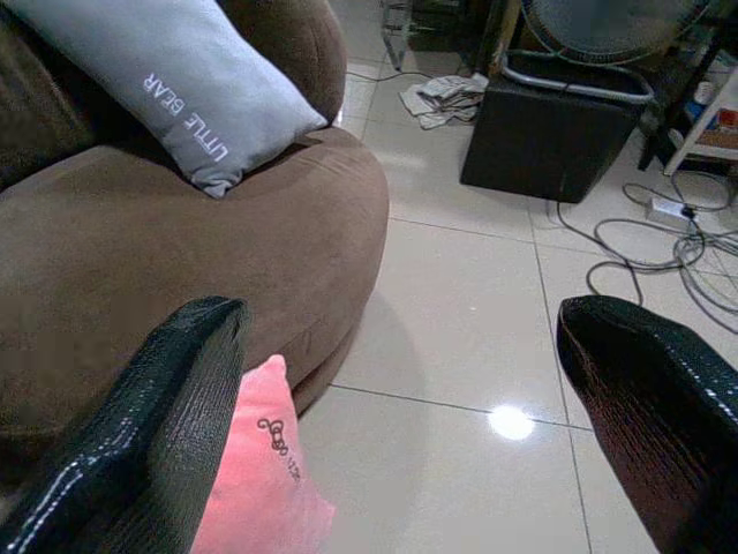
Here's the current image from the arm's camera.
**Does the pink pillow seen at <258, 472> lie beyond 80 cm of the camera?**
nope

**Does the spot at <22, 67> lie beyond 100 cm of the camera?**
nope

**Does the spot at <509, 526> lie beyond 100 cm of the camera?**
nope

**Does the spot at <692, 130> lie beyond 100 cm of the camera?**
yep

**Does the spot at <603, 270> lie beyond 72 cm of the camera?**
yep

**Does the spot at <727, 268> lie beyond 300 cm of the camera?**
nope

